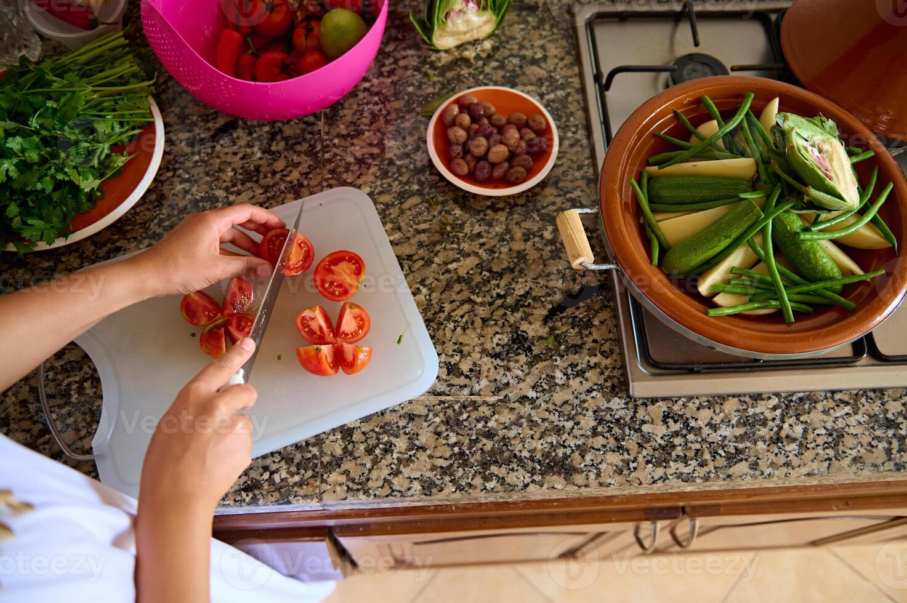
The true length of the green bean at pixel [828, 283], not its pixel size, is 12.3 cm.
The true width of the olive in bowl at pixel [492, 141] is 12.6 cm.
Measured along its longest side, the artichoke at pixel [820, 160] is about 10.0 cm.
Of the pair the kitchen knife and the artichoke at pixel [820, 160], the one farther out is the kitchen knife.
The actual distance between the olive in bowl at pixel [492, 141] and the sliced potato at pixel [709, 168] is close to 24.3 cm.
